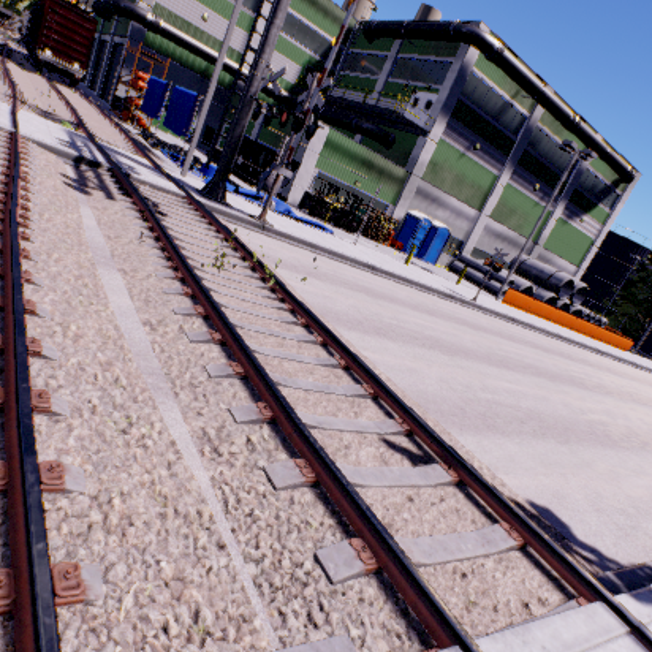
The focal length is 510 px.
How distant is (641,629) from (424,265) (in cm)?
3210

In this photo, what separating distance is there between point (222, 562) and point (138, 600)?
0.72m

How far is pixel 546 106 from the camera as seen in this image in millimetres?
36876

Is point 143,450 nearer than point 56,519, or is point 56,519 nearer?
point 56,519

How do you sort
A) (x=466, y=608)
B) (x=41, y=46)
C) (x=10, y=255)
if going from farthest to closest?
1. (x=41, y=46)
2. (x=10, y=255)
3. (x=466, y=608)

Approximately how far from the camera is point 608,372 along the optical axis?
24.5 meters

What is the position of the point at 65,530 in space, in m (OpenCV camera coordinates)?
(-1.55, 1.24, 3.10)

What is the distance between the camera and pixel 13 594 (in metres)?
2.54

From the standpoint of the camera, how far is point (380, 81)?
4109cm

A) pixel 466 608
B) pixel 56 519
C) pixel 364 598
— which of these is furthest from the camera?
pixel 466 608

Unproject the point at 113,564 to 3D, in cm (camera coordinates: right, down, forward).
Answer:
(-124, 141, 300)

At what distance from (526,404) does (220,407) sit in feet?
27.3

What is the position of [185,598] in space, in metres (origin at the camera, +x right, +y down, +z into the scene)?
(-0.83, 1.65, 3.01)

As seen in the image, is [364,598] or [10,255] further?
[10,255]

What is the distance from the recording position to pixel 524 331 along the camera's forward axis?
82.5 ft

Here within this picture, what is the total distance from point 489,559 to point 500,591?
1.35 ft

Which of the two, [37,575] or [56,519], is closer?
[37,575]

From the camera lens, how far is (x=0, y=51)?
43.7m

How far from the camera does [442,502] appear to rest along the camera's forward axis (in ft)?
17.3

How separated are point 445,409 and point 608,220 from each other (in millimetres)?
48189

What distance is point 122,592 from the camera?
9.31 ft

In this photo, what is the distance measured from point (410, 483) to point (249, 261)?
23.4ft

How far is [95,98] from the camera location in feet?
145
